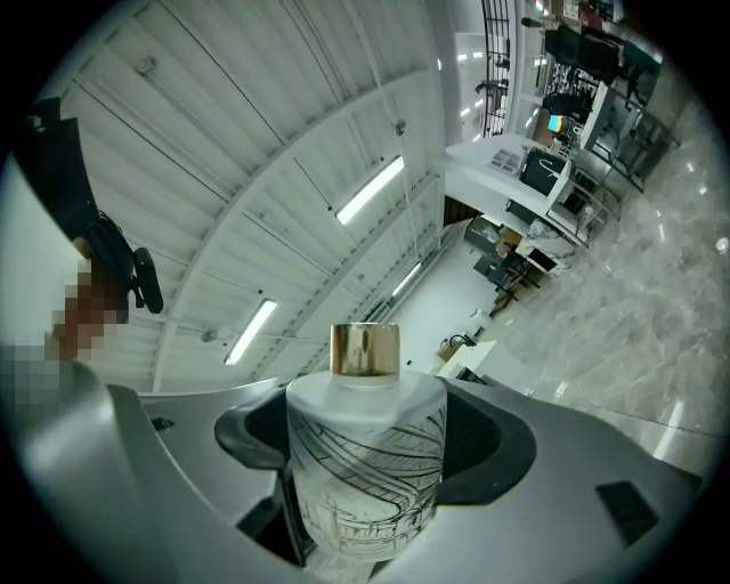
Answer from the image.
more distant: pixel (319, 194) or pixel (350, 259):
pixel (350, 259)
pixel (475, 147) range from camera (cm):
319
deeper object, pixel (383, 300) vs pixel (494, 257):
pixel (383, 300)
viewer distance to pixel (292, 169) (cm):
145
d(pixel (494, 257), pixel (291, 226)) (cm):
443
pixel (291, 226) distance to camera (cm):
188
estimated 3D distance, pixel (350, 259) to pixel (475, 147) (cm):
437
